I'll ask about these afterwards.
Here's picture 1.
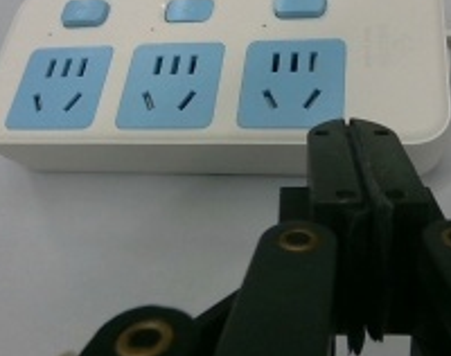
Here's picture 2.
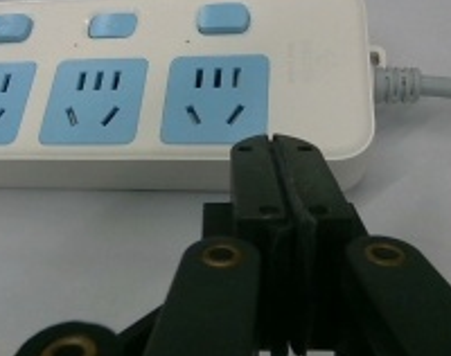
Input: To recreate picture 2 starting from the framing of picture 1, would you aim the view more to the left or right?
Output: right
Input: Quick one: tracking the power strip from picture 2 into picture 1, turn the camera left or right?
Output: right
